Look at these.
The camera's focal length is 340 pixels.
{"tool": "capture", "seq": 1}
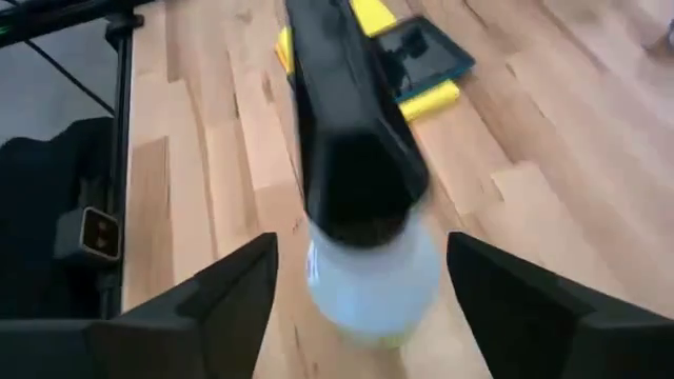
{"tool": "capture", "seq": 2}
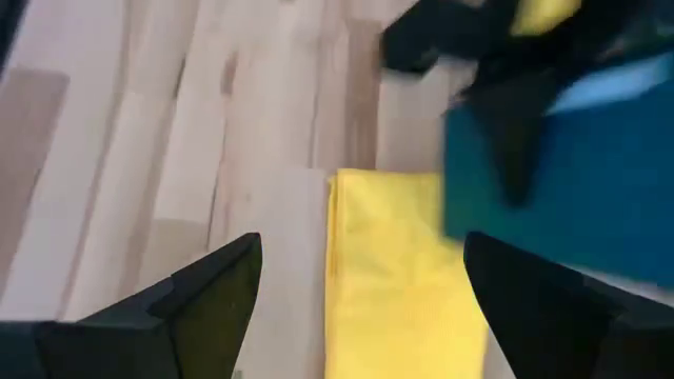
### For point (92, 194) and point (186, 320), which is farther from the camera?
point (92, 194)

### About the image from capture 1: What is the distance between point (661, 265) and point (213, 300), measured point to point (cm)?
roughly 34.5 centimetres

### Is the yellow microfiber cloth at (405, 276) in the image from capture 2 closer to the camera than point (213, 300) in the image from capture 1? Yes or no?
no

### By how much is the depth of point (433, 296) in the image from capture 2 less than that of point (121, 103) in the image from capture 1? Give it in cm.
18.1 centimetres

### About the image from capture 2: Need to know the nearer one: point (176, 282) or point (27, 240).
point (176, 282)

